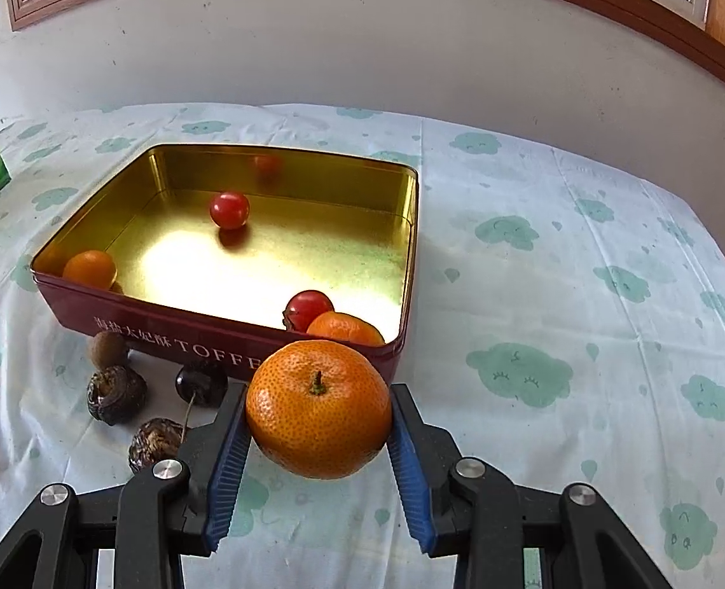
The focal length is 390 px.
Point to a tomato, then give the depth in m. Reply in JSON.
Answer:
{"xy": [229, 210], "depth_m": 0.280}

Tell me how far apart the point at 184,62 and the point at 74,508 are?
74.7 centimetres

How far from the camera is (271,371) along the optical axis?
4.08 inches

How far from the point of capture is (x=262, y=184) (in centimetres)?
32.2

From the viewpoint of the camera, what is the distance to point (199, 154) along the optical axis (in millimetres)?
305

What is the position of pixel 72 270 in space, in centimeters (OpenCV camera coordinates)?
(-19.2, -1.7, 21.0)

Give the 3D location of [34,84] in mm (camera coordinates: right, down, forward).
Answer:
(-779, -523, 597)

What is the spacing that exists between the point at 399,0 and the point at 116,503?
645mm

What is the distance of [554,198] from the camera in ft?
1.256

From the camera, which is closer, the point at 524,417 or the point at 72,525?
the point at 72,525

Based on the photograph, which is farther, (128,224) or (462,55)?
(462,55)

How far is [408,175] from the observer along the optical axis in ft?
0.946

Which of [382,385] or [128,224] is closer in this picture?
[382,385]

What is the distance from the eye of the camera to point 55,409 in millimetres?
171

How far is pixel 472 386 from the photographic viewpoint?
217 mm

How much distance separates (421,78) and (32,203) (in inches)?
22.72

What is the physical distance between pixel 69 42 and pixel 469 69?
2.659 feet

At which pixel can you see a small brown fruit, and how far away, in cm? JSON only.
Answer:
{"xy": [108, 346], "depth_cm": 18.6}

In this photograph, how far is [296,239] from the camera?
0.293 metres

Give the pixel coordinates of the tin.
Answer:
(255, 353)

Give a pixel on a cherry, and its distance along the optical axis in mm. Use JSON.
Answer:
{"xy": [201, 381], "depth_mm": 182}
